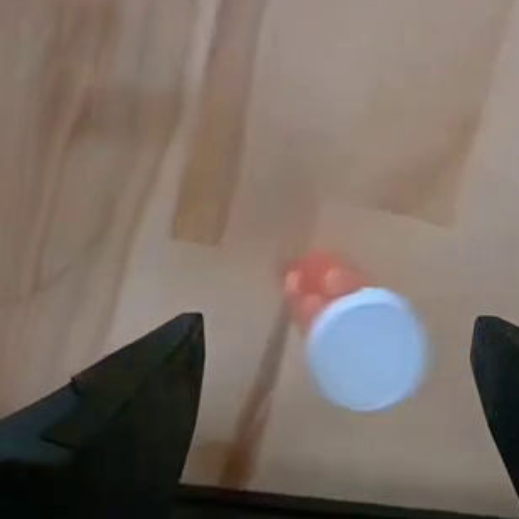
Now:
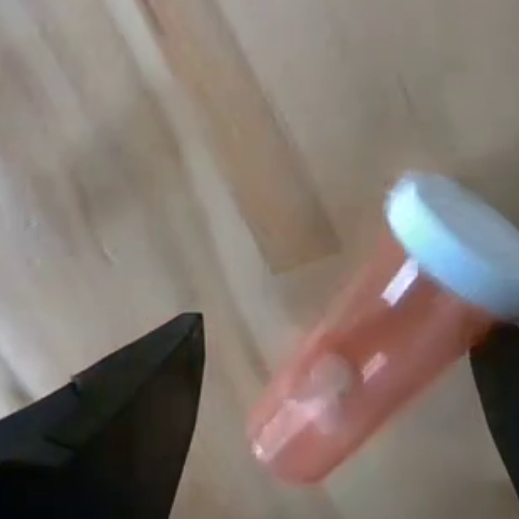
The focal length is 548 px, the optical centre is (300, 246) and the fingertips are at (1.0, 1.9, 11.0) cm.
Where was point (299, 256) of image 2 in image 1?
[194, 236]
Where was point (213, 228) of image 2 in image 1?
[155, 187]
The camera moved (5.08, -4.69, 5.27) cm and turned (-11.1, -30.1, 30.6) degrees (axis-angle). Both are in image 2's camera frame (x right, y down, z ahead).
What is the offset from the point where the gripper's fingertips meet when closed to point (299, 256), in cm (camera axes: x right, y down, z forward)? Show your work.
In image 1: (194, 236)
Lens distortion: small
Without the rotation = (194, 236) rotated by (11.1, 30.1, -30.6) degrees = (458, 108)
Disparity in x = 458 − 299 = 159 px
Pixels from centre = 458 − 300 = 158 px
Depth = (focal length × move right − pixels from centre × move ahead) / disparity = (548 × 5.08 − 158 × 5.27) / 159 = (2783.84 − 832.66) / 159 = 1951.18 / 159 = 12.3 cm
Right of the camera = (x − centre x) × depth / focal length = (299 − 300) × 12.3 / 548 = 0.0 cm
Down from the camera = (y − centre y) × depth / focal length = (256 − 246) × 12.3 / 548 = 0.2 cm
From the fingertips = (right, down, depth) − fingertips = (0.0, 0.2, 12.3) − (1.0, 1.9, 11.0) = (-1.0, -1.7, 1.3) cm
Between the fingers? no
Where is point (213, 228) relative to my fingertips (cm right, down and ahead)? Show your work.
In image 1: (155, 187)
Lens distortion: small
Without the rotation = (155, 187) rotated by (11.1, 30.1, -30.6) degrees = (397, 88)
Disparity in x = 397 − 213 = 184 px
Pixels from centre = 397 − 300 = 97 px
Depth = (focal length × move right − pixels from centre × move ahead) / disparity = (548 × 5.08 − 97 × 5.27) / 184 = (2783.84 − 511.19) / 184 = 2272.65 / 184 = 12.4 cm
Right of the camera = (x − centre x) × depth / focal length = (213 − 300) × 12.4 / 548 = -2.0 cm
Down from the camera = (y − centre y) × depth / focal length = (228 − 246) × 12.4 / 548 = -0.4 cm
From the fingertips = (right, down, depth) − fingertips = (-2.0, -0.4, 12.4) − (1.0, 1.9, 11.0) = (-3.0, -2.3, 1.4) cm
Between the fingers? no
